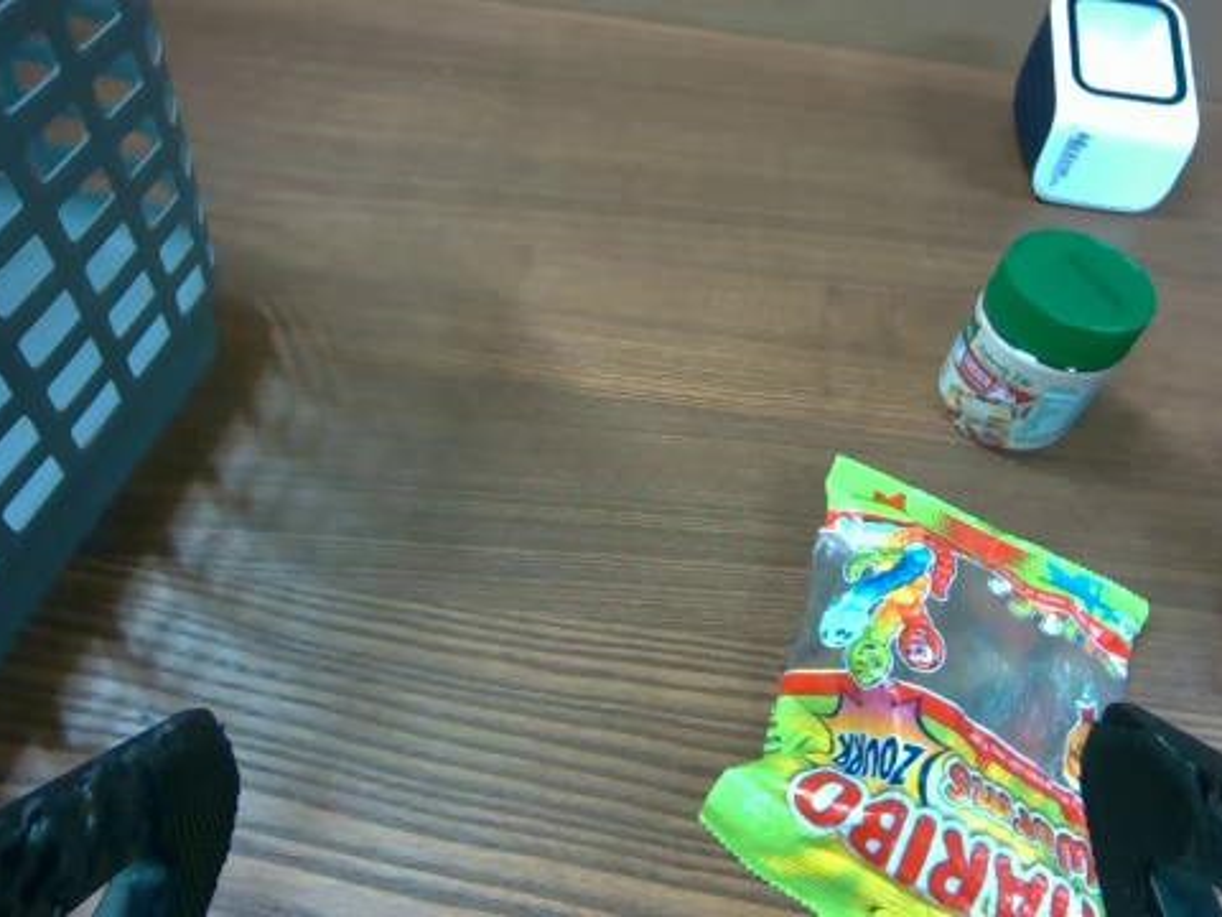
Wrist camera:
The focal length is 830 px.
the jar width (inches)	2.6
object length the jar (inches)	4.0
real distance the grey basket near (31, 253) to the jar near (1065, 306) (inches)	14.6
